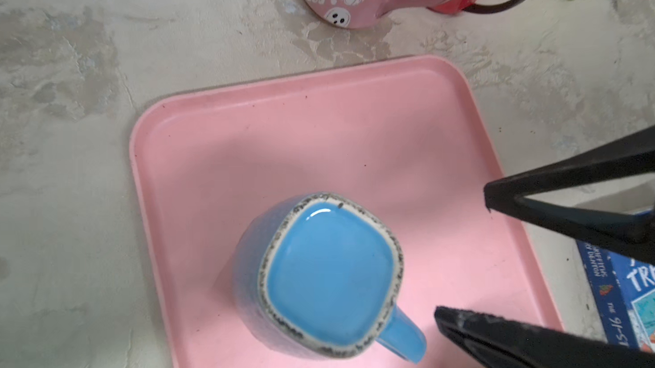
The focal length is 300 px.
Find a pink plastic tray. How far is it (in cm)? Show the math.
Location: (374, 133)
Edge pixels: (163, 316), (528, 243)
Size in the image = √((528 − 163)² + (316 − 243)²) = 372 px
Physical size ≈ 27.5 cm
Distance from the camera = focal length × physical size / size in the image = 300 × 27.5 / 372 = 22.2 cm
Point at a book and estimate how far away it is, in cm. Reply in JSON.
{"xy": [644, 297], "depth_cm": 24.3}
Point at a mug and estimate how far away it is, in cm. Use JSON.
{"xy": [317, 260], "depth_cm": 10.7}
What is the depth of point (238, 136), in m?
0.217
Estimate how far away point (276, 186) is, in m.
0.216
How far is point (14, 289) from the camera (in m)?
0.172
